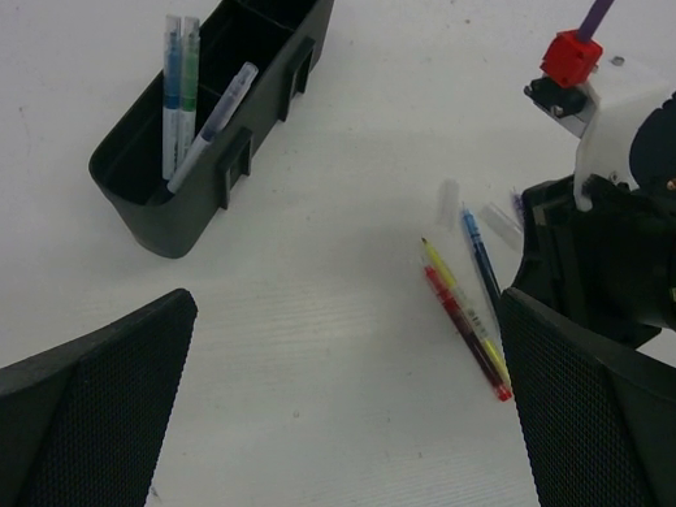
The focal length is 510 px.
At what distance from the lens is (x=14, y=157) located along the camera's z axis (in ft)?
1.212

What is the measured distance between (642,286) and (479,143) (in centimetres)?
25.3

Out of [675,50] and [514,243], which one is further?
[675,50]

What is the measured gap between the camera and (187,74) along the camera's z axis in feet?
0.966

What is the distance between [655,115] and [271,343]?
0.897 ft

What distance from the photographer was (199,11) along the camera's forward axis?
0.437 metres

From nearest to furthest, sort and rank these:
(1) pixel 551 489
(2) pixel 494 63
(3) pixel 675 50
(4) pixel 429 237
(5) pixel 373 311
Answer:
1. (1) pixel 551 489
2. (5) pixel 373 311
3. (4) pixel 429 237
4. (2) pixel 494 63
5. (3) pixel 675 50

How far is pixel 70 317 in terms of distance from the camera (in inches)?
13.52

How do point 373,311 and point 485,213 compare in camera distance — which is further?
point 485,213

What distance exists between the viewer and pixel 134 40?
1.367 ft

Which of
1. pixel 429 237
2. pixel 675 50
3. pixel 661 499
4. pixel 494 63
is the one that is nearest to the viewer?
pixel 661 499

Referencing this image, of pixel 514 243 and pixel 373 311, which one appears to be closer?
pixel 373 311

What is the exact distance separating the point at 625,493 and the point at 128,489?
0.319ft

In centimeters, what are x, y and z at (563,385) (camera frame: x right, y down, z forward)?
(4.6, 2.7, 10.0)

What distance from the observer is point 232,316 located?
1.188ft

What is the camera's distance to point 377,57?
45.7 centimetres

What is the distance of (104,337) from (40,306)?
0.906 ft

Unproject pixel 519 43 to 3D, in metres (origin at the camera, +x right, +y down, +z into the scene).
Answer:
(0.184, -0.213, 0.496)

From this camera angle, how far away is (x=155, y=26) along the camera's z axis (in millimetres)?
424

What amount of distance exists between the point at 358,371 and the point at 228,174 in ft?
0.537

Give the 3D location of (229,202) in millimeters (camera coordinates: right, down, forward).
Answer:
(-81, -39, 387)

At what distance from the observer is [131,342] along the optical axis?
0.113 meters

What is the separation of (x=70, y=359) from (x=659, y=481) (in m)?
0.099
